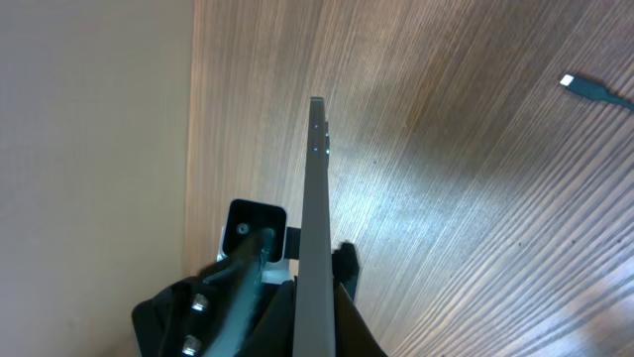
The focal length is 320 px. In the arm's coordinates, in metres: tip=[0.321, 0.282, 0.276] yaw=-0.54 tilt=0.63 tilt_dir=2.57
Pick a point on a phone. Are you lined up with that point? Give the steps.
Phone: at (256, 216)
Spot straight below the gripper: (489, 119)
Offset right in the image ≈ -0.107 m
Offset up in the image ≈ -0.047 m
Image right, in the arm's axes = (cos(yaw), sin(yaw)) = (cos(-0.54), sin(-0.54)) = (0.858, -0.514)
Image up, in the arm's axes = (-sin(yaw), cos(yaw)) = (0.514, 0.858)
Move = offset right · image right + offset up · image up = -0.107 · (0.858, -0.514) + (-0.047) · (0.514, 0.858) = (-0.116, 0.015) m
New position = tip + move = (0.321, 0.282) + (-0.116, 0.015) = (0.205, 0.297) m
Distance to move = √((-0.116)² + 0.015²) = 0.117 m
Lined up (within 0.02 m)? 0.117 ≥ 0.02, so no
